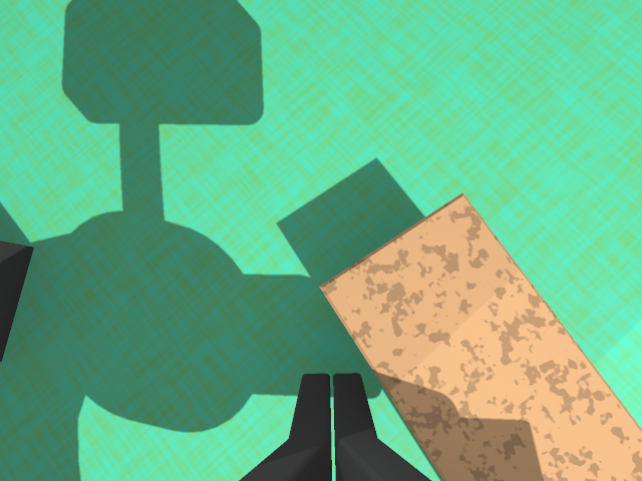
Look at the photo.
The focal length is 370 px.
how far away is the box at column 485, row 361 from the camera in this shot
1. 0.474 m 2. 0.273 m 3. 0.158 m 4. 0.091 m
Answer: 4
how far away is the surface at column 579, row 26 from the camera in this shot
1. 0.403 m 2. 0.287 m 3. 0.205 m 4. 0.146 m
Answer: 4
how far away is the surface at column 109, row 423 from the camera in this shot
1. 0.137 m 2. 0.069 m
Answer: 1
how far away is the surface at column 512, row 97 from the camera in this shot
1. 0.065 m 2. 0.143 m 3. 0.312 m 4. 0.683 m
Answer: 2
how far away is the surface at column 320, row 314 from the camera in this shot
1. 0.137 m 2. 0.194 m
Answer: 1
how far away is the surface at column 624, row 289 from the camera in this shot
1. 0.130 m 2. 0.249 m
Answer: 1
